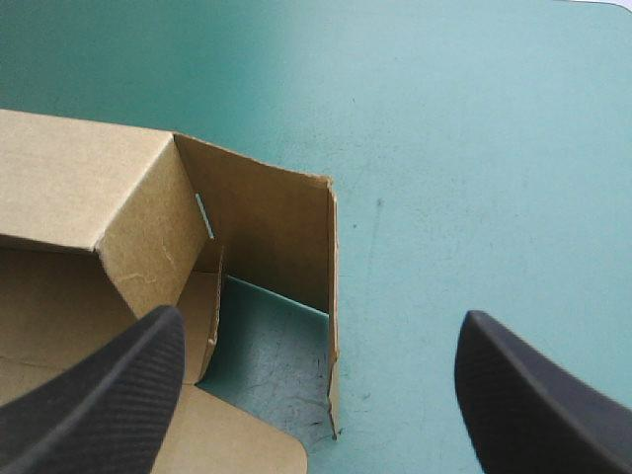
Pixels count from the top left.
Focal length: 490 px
(1) camera to the box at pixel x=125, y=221 distance pls
Solution: The camera is 0.285 meters from the box.
(2) Quick one: is the box leftward of the tool tip? True or false?
Solution: true
